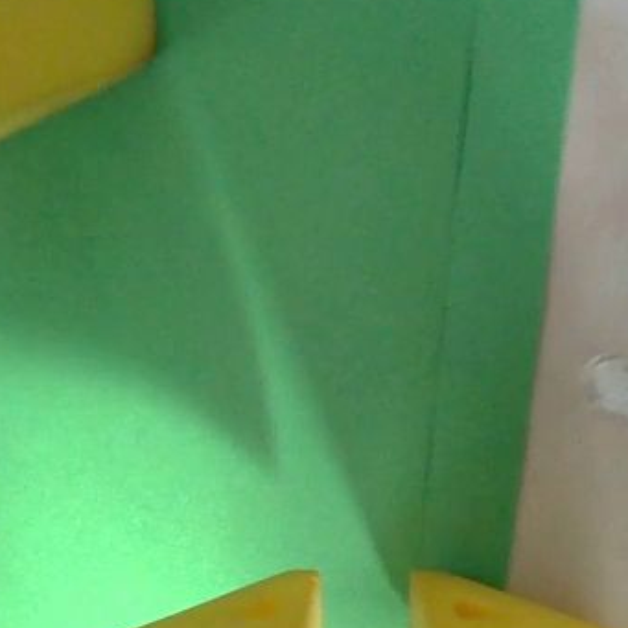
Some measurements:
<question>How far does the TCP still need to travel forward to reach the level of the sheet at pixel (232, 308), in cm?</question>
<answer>2.4</answer>
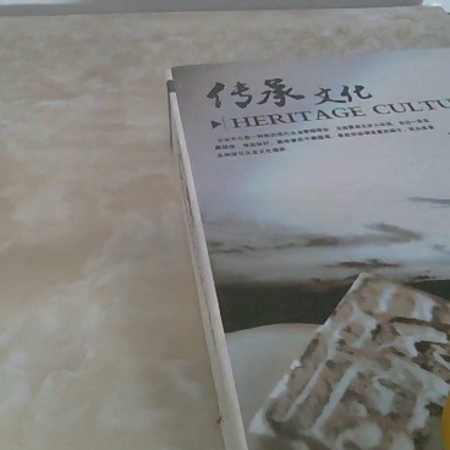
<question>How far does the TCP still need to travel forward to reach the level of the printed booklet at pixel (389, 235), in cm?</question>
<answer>9.1</answer>
